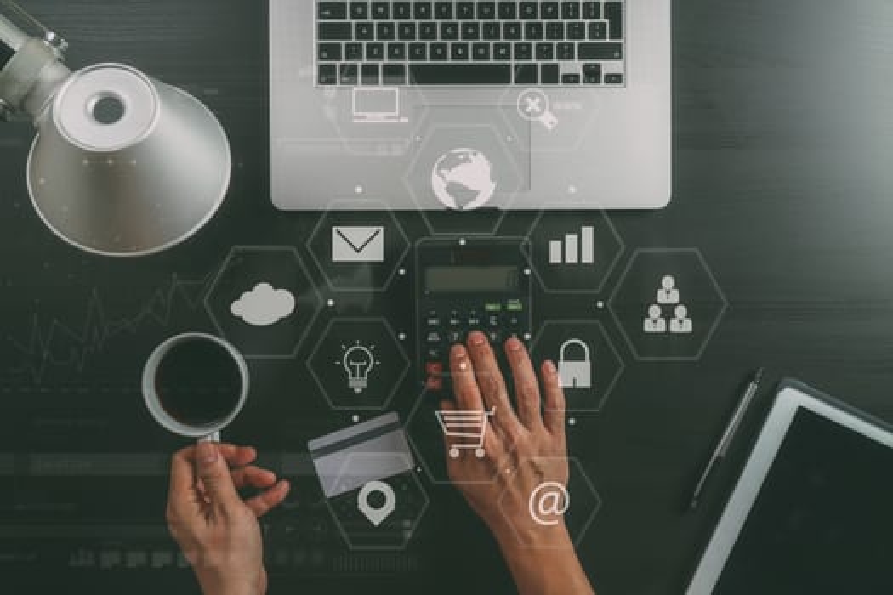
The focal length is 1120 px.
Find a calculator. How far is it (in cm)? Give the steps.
Position in the image: (468, 298)
Opposite edges: (420, 376), (507, 238)
Apparent size = √((507 − 420)² + (376 − 238)²) = 163 px
Real size ≈ 14.5 cm
Depth = focal length × real size / apparent size = 1120 × 14.5 / 163 = 99.6 cm
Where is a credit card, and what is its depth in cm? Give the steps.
Position in the image: (361, 454)
Opposite edges: (317, 470), (405, 439)
Apparent size = √((405 − 317)² + (470 − 439)²) = 93 px
Real size ≈ 8.5 cm
Depth = focal length × real size / apparent size = 1120 × 8.5 / 93 = 102.4 cm
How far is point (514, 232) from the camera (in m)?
1.011
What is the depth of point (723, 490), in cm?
101.2
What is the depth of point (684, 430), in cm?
101.8
